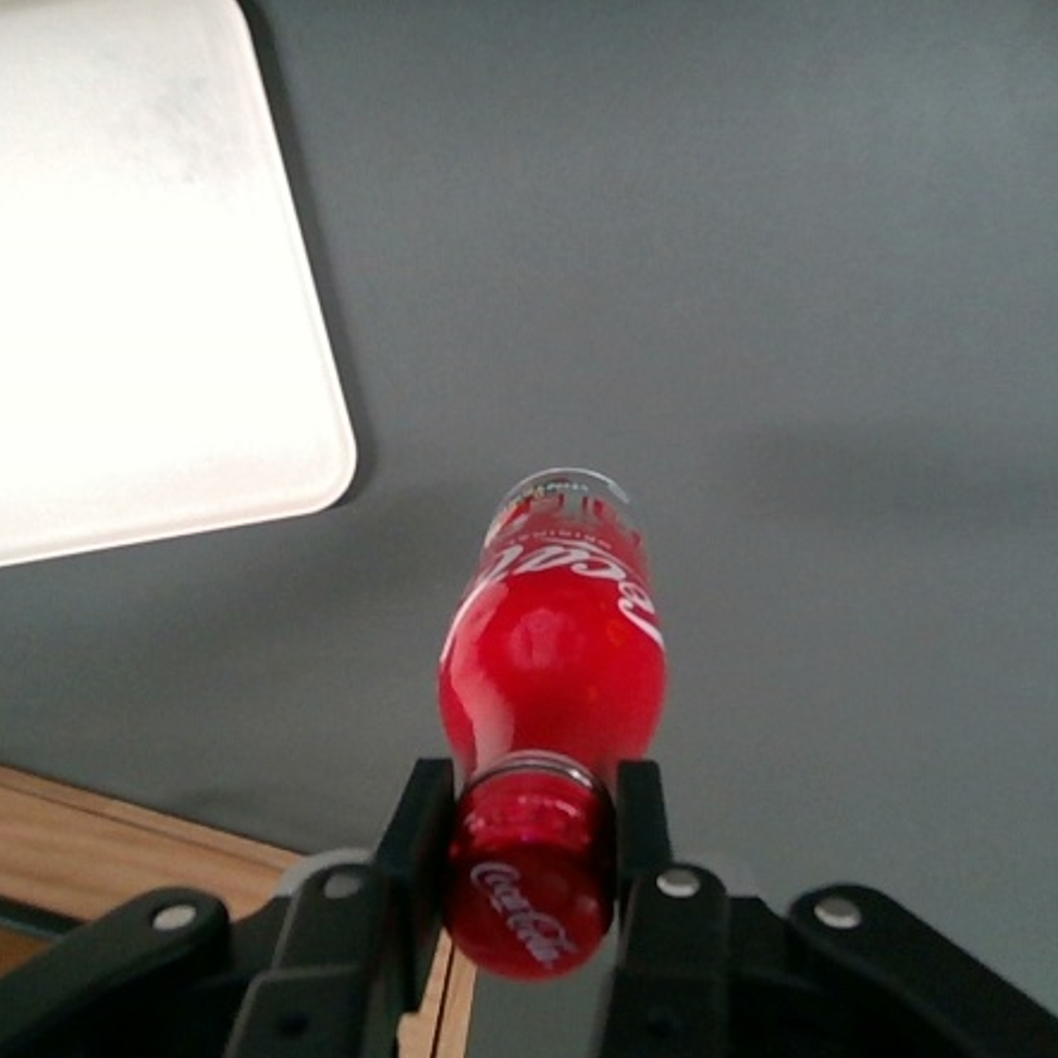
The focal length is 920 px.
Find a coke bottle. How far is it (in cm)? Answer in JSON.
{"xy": [555, 646], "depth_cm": 17.9}
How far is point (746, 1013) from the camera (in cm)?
7.8
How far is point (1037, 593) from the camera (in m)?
0.518
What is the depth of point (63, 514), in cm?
48.4
